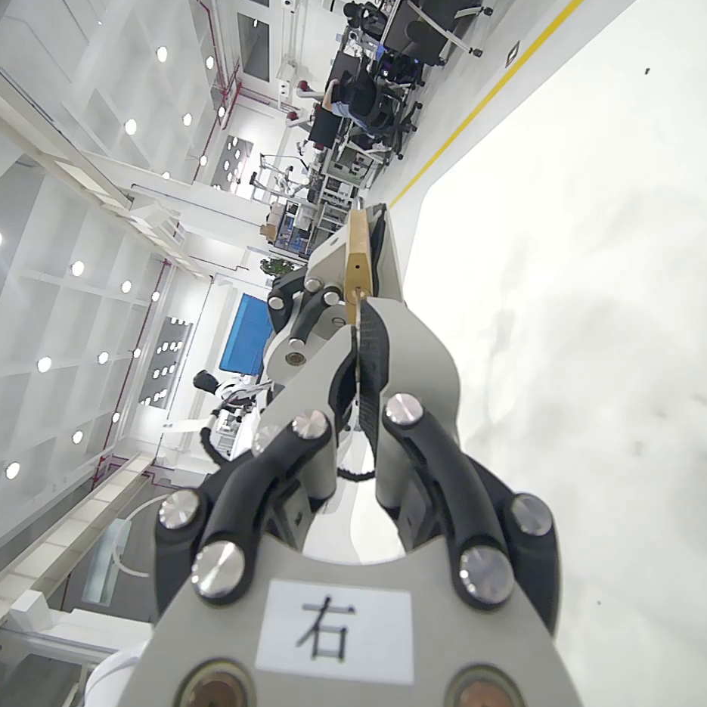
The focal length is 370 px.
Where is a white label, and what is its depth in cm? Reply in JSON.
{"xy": [317, 629], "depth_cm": 5.2}
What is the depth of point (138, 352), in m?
5.862
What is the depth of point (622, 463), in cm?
18.8
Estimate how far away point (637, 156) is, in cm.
22.8
